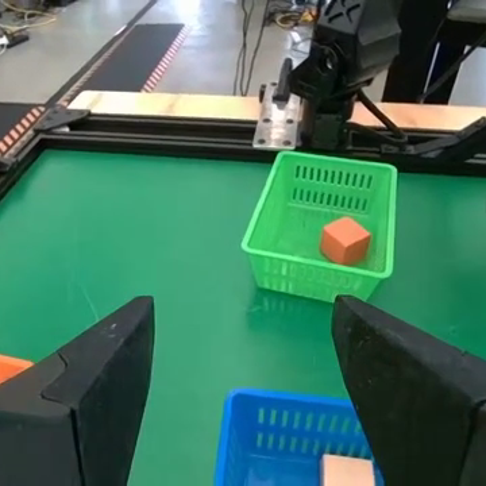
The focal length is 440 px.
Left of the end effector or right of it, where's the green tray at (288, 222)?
right
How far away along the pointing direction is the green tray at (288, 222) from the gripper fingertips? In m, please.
0.326
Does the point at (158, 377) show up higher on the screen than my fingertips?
no
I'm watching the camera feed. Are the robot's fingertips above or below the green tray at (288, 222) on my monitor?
below
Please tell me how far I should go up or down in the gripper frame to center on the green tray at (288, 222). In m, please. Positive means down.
0.071
